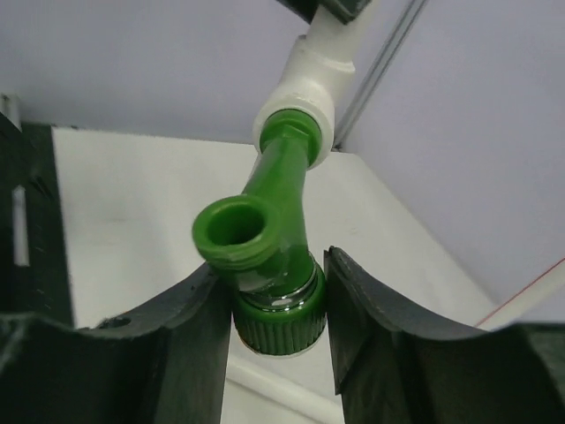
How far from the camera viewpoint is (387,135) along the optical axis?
2.791ft

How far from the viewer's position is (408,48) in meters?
0.791

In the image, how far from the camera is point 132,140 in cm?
59.1

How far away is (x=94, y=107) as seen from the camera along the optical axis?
2.005 feet

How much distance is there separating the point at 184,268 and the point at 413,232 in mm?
513

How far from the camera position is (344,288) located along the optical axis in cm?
10.6

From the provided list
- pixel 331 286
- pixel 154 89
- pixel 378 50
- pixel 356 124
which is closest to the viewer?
pixel 331 286

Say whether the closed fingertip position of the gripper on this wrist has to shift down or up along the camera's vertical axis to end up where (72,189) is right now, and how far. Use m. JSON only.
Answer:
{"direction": "up", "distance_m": 0.054}

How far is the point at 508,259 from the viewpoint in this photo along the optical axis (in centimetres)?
64.1

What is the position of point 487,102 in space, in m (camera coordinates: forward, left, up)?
(0.656, -0.393, 0.221)

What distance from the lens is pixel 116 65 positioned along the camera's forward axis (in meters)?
0.580

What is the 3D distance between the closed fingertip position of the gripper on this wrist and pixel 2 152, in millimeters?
281

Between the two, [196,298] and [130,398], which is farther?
[196,298]

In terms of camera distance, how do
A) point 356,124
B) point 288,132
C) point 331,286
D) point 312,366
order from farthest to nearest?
point 356,124
point 312,366
point 288,132
point 331,286

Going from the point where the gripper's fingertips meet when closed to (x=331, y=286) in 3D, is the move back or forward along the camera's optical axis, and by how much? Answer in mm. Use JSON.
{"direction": "back", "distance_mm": 24}

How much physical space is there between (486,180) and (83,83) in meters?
0.756

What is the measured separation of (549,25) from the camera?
1.873 feet

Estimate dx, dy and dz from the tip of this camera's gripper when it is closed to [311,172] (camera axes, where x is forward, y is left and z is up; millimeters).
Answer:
(613, -63, 115)

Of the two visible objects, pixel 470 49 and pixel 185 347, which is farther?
pixel 470 49

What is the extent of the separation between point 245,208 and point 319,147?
7.6 cm

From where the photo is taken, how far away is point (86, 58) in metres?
0.552

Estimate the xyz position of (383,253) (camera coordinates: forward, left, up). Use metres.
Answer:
(0.646, -0.188, -0.068)

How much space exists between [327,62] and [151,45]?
530 millimetres

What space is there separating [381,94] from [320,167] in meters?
0.257

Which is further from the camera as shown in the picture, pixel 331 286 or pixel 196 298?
pixel 331 286

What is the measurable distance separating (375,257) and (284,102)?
20.17 inches

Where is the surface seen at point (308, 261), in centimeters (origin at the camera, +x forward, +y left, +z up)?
(11.8, -0.9, -1.5)
